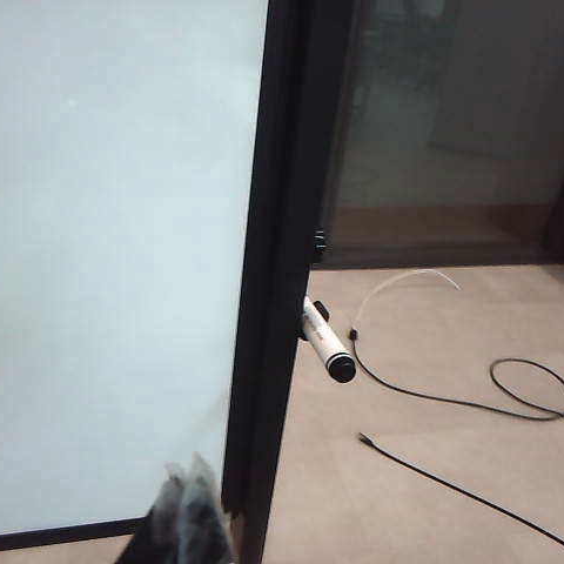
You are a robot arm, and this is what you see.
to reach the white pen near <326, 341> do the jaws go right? Yes
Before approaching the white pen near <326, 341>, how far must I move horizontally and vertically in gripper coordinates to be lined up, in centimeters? Go 5.6 centimeters right and 10.4 centimeters down.
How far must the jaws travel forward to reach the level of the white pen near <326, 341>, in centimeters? 17.7 centimeters along the approach axis.
